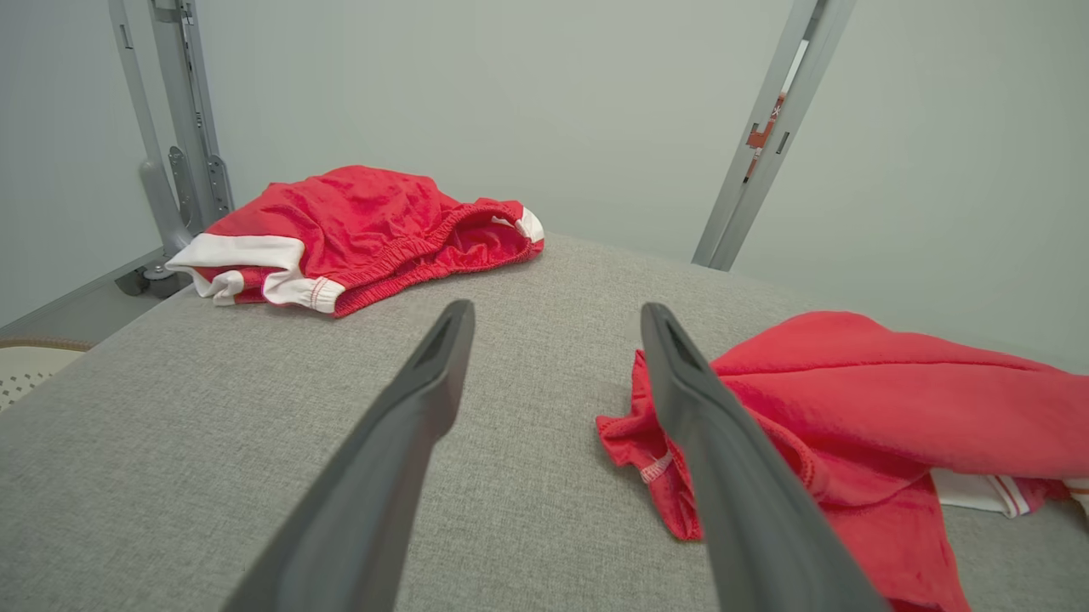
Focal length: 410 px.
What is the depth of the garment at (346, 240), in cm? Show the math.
Actual span ≈ 27.1 cm
Edge pixels: (193, 276), (516, 201)
Span in pixels = √((516 - 193)² + (276 - 201)²) = 332 px
Distance = focal length × actual span / span in pixels = 410 × 27.1 / 332 = 33.5 cm
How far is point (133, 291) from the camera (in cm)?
77.8
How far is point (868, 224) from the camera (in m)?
0.70
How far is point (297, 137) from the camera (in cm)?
78.7
